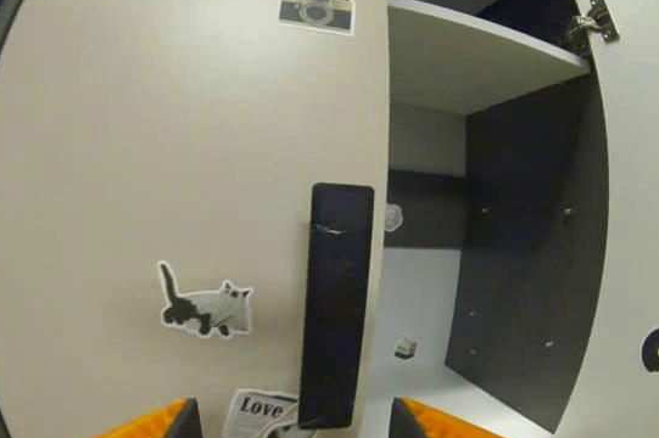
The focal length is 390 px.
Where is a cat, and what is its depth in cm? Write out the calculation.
Location: (206, 302)
Edge pixels: (164, 294), (252, 320)
Size in the image = sqrt((252 - 164)^2 + (320 - 294)^2) = 92 px
True size: about 5.0 cm
Depth = focal length * true size / size in the image = 390 * 5.0 / 92 = 21.2 cm
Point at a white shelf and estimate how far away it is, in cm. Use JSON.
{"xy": [468, 52], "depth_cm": 31.2}
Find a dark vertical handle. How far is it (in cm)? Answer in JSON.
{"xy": [338, 302], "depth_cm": 18.0}
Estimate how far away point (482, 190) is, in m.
0.495
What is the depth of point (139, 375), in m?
0.198
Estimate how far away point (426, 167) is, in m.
0.530
